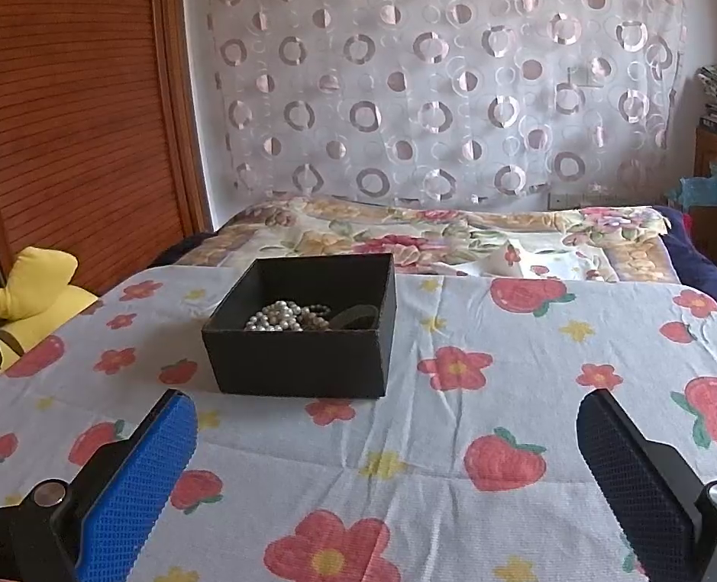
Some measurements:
Operator: Find the depth of the open black box near <306, 353>. Use a full sentence.
Robot: Looking through the camera, the open black box near <306, 353> is about 31.4 centimeters away.
Operator: Find the depth of the strawberry-and-flower sheet near <436, 483>. Use a full sentence.
Robot: Looking through the camera, the strawberry-and-flower sheet near <436, 483> is about 25.2 centimeters away.
Operator: Find the depth of the spot at pixel <237, 382>. Use a full sentence.
Robot: Looking through the camera, the spot at pixel <237, 382> is about 33.7 centimeters away.
Operator: Find the depth of the spot at pixel <550, 361>. Use a full sentence.
Robot: Looking through the camera, the spot at pixel <550, 361> is about 33.7 centimeters away.
Operator: Find the depth of the spot at pixel <291, 399>. Use a full sentence.
Robot: Looking through the camera, the spot at pixel <291, 399> is about 33.4 centimeters away.
Operator: Find the depth of the yellow plush toy near <24, 307>. Use a full sentence.
Robot: Looking through the camera, the yellow plush toy near <24, 307> is about 65.2 centimeters away.
